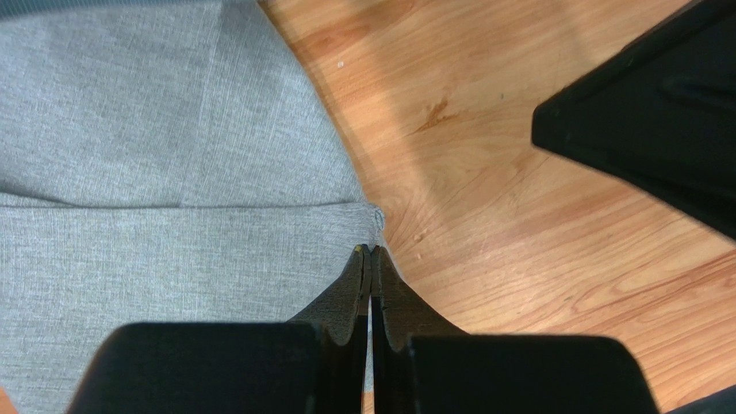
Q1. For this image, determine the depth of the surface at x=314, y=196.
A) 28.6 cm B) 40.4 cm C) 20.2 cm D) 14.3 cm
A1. C

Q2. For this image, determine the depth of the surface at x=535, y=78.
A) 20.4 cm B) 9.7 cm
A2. A

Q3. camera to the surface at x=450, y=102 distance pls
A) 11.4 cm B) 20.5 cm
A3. B

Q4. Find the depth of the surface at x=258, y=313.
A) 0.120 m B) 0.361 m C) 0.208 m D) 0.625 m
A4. C

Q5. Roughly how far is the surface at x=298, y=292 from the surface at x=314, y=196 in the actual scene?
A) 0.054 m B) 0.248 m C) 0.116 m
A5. A

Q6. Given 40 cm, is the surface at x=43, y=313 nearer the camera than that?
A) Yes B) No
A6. A

